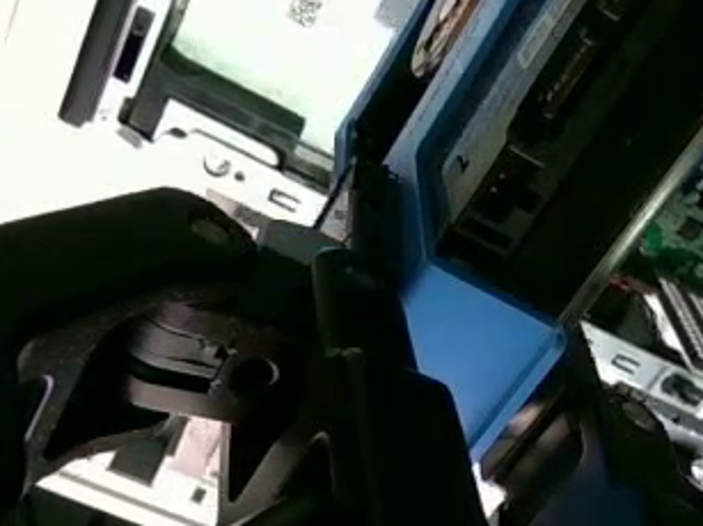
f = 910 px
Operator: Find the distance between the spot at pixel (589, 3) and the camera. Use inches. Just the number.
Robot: 4.9
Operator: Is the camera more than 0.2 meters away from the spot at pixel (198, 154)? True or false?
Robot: True
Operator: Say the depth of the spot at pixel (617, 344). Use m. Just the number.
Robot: 0.347
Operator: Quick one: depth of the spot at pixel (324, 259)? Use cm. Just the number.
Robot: 11.9
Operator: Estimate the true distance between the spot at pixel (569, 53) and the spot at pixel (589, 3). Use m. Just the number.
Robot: 0.007
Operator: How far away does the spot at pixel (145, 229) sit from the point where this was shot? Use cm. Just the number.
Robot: 10.3
